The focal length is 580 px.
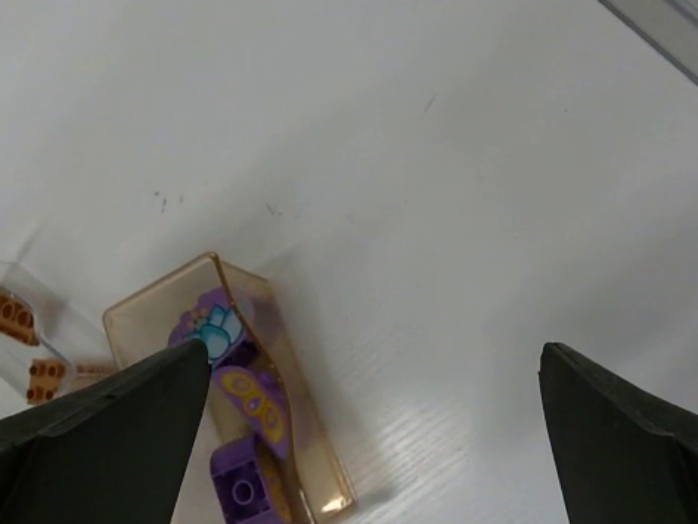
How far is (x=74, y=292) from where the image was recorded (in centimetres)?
43.1

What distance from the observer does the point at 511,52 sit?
0.35m

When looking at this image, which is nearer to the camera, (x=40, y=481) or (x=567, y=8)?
(x=40, y=481)

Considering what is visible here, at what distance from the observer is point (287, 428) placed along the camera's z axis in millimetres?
321

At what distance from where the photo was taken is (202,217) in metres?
0.41

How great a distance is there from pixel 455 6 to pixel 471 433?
0.26 m

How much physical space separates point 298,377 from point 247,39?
242mm

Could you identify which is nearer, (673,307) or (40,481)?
(40,481)

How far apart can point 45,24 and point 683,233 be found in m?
0.51

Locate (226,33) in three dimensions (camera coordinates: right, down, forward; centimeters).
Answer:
(-8.8, -16.5, 42.9)

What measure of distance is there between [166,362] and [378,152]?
10.24 inches

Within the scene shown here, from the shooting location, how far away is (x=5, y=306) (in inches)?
17.21

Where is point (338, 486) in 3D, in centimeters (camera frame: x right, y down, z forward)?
(-0.6, 12.9, 33.1)

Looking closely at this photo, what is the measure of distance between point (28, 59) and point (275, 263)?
0.971ft

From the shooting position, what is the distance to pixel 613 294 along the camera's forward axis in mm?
301

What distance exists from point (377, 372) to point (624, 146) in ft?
0.62

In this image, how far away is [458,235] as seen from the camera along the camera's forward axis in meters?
0.34

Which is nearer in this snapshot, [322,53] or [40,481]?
[40,481]

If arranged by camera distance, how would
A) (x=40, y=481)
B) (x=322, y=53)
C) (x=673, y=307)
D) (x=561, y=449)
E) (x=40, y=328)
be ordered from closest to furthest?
1. (x=40, y=481)
2. (x=561, y=449)
3. (x=673, y=307)
4. (x=322, y=53)
5. (x=40, y=328)

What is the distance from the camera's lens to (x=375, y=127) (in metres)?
0.37

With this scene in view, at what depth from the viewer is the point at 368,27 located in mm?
388

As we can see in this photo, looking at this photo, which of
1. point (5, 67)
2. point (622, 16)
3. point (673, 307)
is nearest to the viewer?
point (673, 307)

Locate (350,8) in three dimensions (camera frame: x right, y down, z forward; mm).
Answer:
(1, -171, 396)
